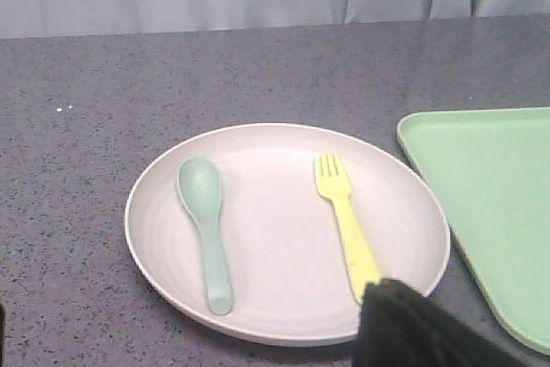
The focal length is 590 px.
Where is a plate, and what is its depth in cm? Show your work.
Position in the image: (294, 299)
Endpoints: (126, 234), (448, 234)
Size in pixels = 448 - 126 = 322 px
Real size ≈ 21.8 cm
Distance from the camera = focal length * real size / size in pixels = 590 * 21.8 / 322 = 39.9 cm
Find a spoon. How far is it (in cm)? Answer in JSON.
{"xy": [198, 181], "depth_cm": 46.8}
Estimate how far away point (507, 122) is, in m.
0.554
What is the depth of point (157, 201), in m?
0.459
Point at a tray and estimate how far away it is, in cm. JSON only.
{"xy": [498, 167], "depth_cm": 50.1}
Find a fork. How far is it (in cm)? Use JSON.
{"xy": [332, 182], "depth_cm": 47.8}
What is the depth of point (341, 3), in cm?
73.8
